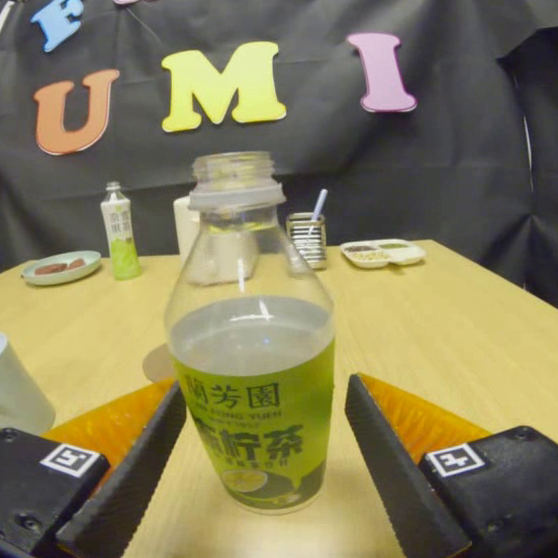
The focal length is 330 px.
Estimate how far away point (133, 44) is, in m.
0.746
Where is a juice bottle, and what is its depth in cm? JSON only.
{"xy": [250, 307], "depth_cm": 10.0}
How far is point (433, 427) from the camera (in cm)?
8.7
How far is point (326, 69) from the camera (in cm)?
75.6
